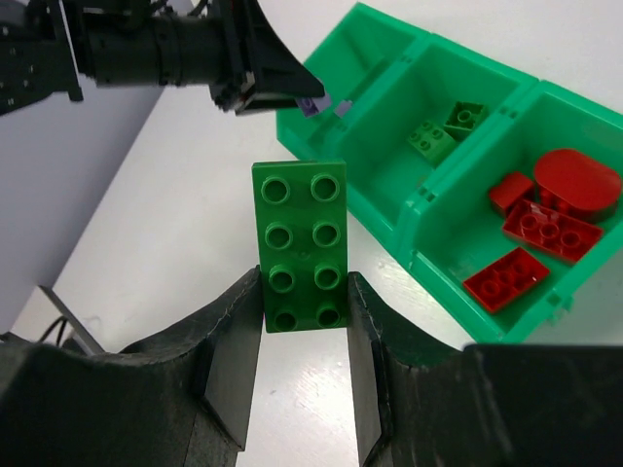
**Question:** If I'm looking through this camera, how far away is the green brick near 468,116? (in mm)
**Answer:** 373mm

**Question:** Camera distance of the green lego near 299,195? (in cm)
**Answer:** 12.8cm

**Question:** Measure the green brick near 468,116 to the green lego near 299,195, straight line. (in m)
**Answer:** 0.307m

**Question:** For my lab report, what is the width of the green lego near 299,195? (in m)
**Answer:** 0.030m

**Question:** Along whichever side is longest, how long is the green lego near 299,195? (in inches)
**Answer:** 2.4in

